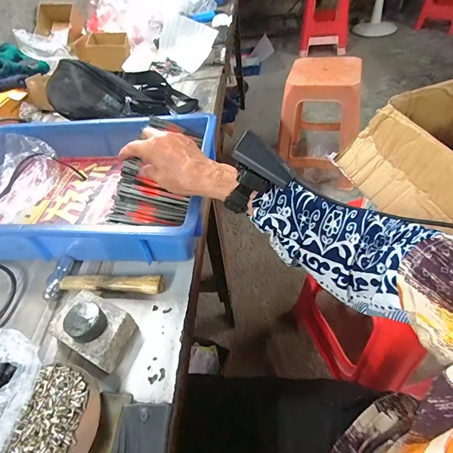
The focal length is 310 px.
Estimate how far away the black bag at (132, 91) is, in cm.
73.0
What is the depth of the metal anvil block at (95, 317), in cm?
34.6
